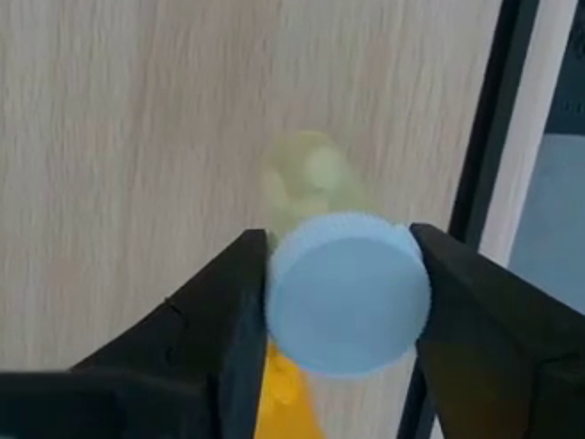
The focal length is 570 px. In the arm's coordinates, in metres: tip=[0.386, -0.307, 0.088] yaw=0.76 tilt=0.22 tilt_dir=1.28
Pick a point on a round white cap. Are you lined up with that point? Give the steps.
Round white cap: at (345, 297)
Where the gripper would land: (331, 250)
Gap right in the image ≈ -0.005 m, after correcting for the viewing angle (in raw pixels, the point is right of the landing spot)
Gap up in the image ≈ 0.003 m
Image right, in the arm's axes = (cos(yaw), sin(yaw)) = (cos(0.76), sin(0.76)) = (0.725, 0.689)
Image up, in the arm's axes = (-sin(yaw), cos(yaw)) = (-0.689, 0.725)
Move = gap right × image right + gap up × image up = -0.005 × (0.725, 0.689) + 0.003 × (-0.689, 0.725) = (-0.006, -0.001) m
Target = tip + move = (0.386, -0.307) + (-0.006, -0.001) = (0.380, -0.308) m
Distance to move = √((-0.006)² + (-0.001)²) = 0.006 m
Lined up (within 0.02 m)? 0.006 < 0.02, so yes
